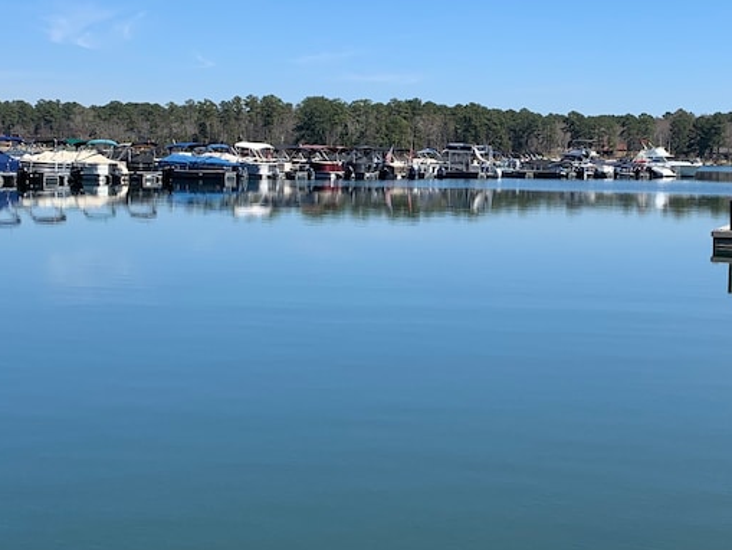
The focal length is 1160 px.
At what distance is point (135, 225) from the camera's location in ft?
151

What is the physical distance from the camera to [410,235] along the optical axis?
40350mm

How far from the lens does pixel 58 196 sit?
75.1 metres

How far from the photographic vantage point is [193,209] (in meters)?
58.5

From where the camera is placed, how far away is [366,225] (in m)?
45.6
